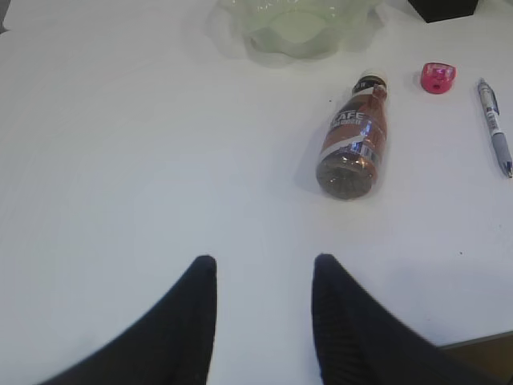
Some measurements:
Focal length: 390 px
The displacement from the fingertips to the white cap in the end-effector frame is 0.132m right, 0.024m up and 0.365m forward.
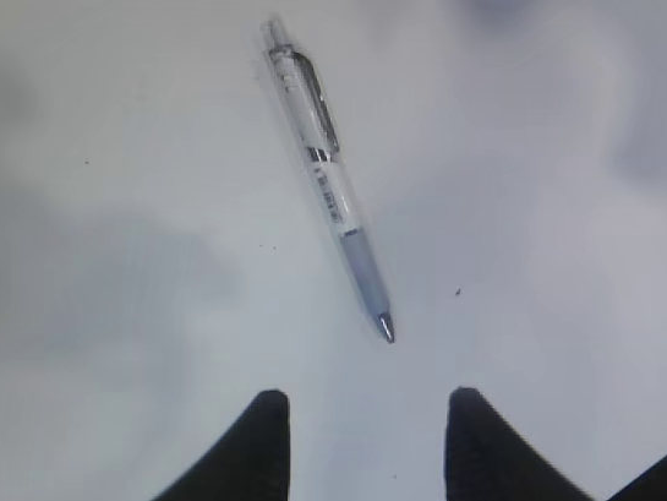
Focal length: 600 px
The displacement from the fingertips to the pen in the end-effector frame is 0.029m left, 0.057m up and 0.167m forward.
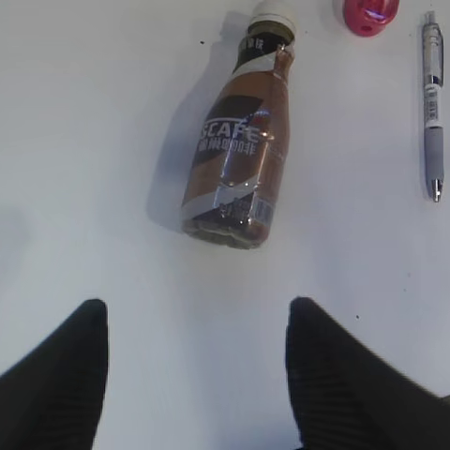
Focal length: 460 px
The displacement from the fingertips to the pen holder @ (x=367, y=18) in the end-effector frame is 0.127m right, 0.081m up and 0.269m forward.
